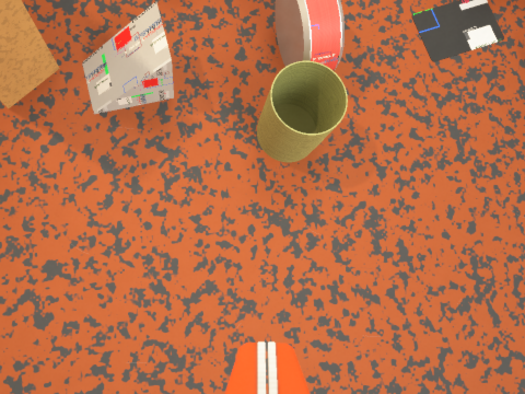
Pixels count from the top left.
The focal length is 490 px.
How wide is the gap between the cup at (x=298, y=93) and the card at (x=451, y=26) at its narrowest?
13.9 centimetres.
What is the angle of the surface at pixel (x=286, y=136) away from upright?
1°.
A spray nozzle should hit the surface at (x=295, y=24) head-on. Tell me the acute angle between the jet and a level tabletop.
0°.
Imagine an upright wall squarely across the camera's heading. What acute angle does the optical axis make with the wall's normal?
76°.
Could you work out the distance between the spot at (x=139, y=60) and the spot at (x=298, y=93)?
13.7 centimetres.
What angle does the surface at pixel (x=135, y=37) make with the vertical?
44°.
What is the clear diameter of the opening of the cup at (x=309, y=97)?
5.7 centimetres.
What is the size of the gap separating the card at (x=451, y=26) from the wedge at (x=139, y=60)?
25.0 centimetres.
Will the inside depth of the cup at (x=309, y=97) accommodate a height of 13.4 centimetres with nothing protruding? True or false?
False.
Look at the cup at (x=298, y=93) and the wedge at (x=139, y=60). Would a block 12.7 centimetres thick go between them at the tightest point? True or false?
False.
